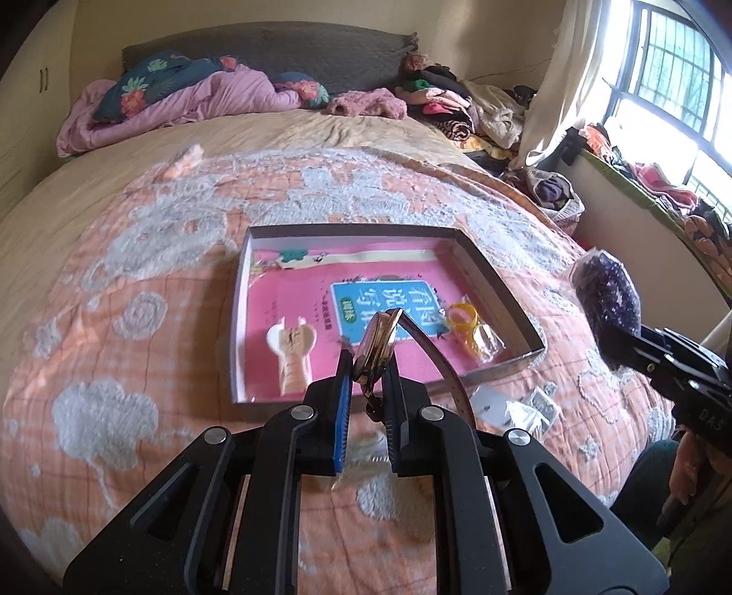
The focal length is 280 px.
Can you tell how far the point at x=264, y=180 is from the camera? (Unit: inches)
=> 20.1 in
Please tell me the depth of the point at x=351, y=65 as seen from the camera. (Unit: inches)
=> 56.9 in
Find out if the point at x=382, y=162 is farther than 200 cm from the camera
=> no
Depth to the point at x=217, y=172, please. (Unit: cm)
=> 52.0 cm
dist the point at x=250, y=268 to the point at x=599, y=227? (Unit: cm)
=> 187.5 cm
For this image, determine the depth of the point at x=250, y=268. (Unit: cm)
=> 32.0 cm
